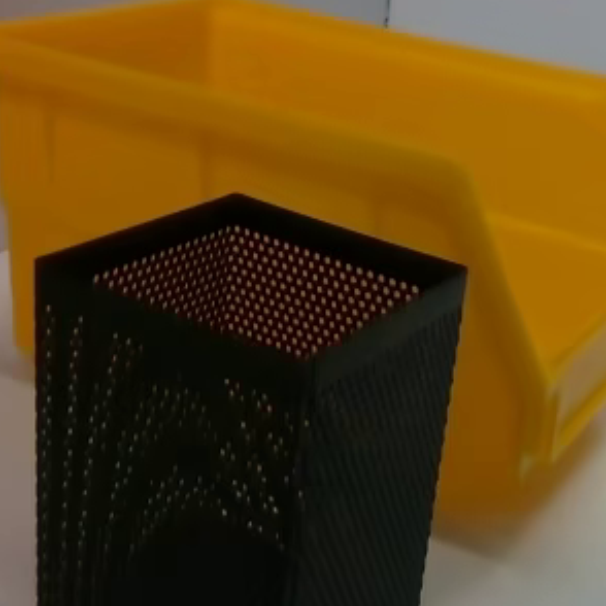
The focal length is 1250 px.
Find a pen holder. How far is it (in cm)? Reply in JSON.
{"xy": [248, 493], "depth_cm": 26.1}
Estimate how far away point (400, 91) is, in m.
0.483
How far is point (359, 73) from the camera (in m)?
0.488
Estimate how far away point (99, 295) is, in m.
0.259
